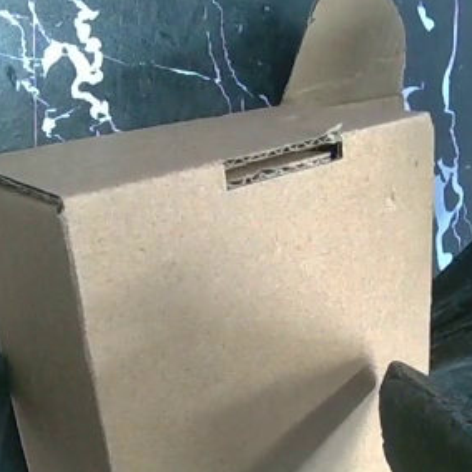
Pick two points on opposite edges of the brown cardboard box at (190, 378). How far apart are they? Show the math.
Physical size ≈ 10.0 cm
Opposite edges: (19, 419), (428, 322)
Size in pixels = √((428 - 19)² + (419 - 322)²) = 420 px
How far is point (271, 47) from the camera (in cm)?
18.0
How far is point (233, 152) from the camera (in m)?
0.118
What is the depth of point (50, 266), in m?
0.107
